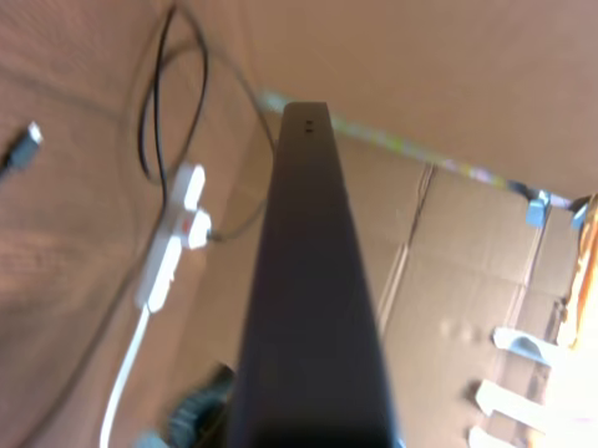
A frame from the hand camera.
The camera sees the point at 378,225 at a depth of 98.1 centimetres.
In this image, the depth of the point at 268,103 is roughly 98.6 centimetres.
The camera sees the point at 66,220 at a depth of 34.1 centimetres.
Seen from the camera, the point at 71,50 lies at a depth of 28.0 centimetres.
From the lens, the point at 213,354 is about 96.8 centimetres away.
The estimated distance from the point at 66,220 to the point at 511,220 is 96.6 centimetres.
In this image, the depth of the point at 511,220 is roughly 98.5 centimetres.
